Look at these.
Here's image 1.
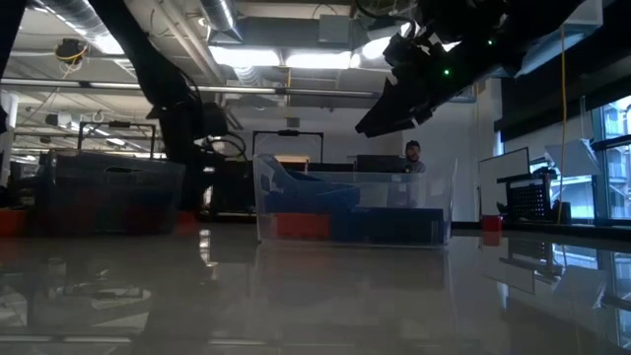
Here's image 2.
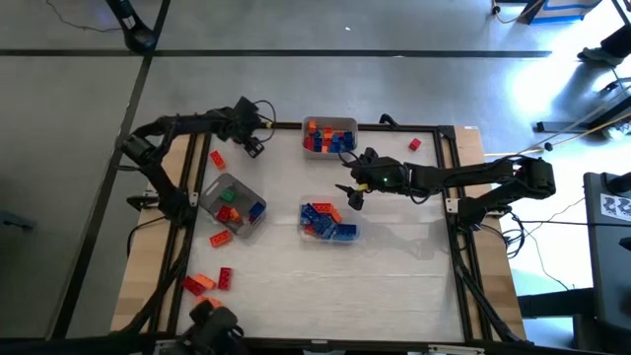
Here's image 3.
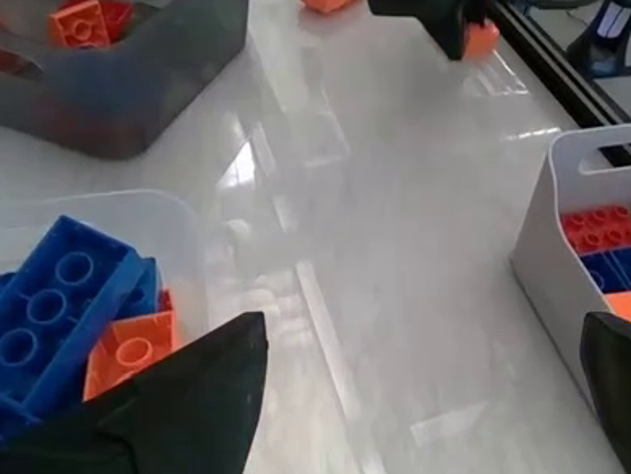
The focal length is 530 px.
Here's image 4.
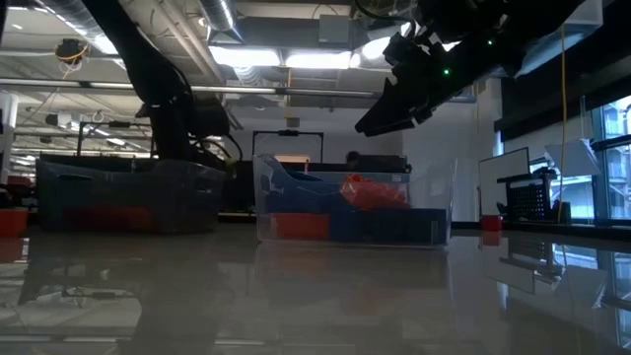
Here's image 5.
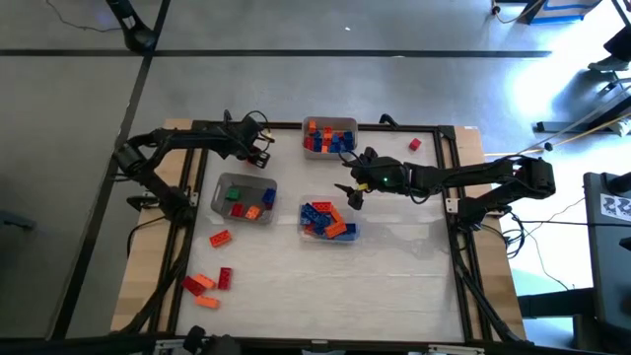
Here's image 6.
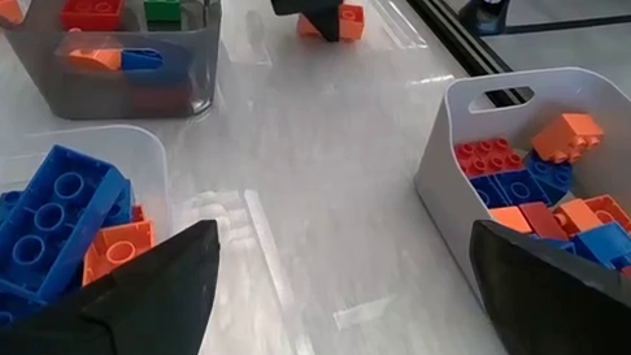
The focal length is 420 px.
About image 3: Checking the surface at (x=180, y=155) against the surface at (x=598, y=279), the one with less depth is the surface at (x=598, y=279).
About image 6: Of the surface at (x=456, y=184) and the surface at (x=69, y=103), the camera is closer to the surface at (x=456, y=184).
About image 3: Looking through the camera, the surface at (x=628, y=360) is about 8.3 centimetres away.
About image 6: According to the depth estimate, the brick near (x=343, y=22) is 41.9 centimetres from the camera.
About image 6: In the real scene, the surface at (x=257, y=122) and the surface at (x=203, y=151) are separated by 5.3 centimetres, point to point.
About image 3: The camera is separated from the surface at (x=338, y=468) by 23.2 centimetres.
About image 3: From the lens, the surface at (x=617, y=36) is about 199.1 centimetres away.
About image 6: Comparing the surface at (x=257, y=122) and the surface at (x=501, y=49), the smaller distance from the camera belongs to the surface at (x=257, y=122).
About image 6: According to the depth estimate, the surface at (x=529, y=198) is 30.2 centimetres from the camera.
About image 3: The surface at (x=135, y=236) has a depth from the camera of 31.5 centimetres.
